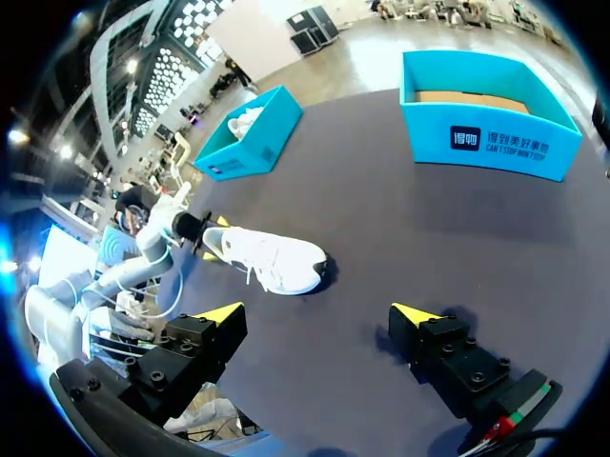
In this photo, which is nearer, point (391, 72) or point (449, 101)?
point (449, 101)

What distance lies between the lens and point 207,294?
1.683ft

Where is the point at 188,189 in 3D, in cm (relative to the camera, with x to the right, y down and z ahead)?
(-174.3, -59.2, 222.9)

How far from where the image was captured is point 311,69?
309.8cm

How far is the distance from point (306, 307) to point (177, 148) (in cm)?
332.0

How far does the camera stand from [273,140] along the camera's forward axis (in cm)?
56.4

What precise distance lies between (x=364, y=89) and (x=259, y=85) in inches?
158.15

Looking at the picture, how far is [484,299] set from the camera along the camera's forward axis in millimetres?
210

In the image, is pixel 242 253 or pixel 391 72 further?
pixel 391 72

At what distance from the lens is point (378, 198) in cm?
36.7

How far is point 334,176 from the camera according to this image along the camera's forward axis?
1.458ft

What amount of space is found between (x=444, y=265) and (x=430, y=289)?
4.5 centimetres

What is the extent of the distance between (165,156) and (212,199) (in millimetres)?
6780

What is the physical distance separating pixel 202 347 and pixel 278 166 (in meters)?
0.575

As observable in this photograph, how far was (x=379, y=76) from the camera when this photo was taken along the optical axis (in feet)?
6.454

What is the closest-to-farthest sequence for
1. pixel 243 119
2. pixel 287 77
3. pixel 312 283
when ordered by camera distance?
pixel 312 283
pixel 243 119
pixel 287 77

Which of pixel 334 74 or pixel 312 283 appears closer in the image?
pixel 312 283

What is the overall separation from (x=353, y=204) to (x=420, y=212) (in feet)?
0.440

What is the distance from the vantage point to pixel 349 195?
0.403 metres

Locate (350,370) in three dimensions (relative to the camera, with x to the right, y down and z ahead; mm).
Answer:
(51, 221, 266)

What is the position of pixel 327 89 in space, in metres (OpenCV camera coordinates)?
(0.126, -2.089, 2.334)

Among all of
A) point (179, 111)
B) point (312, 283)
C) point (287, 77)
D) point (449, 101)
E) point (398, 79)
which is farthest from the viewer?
point (179, 111)

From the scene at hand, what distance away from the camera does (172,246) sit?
0.804m
